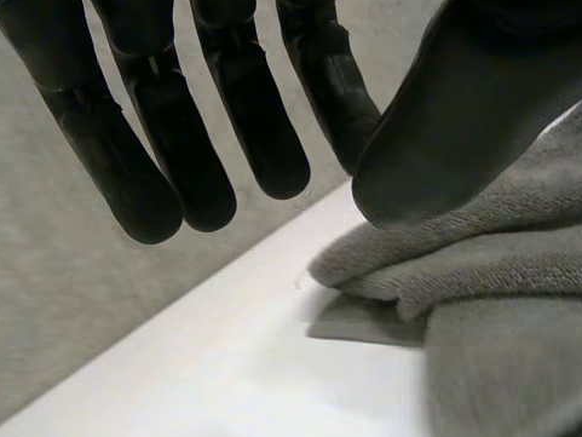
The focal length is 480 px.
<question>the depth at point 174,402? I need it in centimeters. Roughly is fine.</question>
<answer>43 cm</answer>
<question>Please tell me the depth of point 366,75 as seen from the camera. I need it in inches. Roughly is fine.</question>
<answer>35 in</answer>
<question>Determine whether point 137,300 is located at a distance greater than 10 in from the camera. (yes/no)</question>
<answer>yes</answer>
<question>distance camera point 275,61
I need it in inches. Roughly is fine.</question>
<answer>30 in</answer>
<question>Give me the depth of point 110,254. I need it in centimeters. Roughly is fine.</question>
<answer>59 cm</answer>
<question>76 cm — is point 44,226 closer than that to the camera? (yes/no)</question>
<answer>yes</answer>
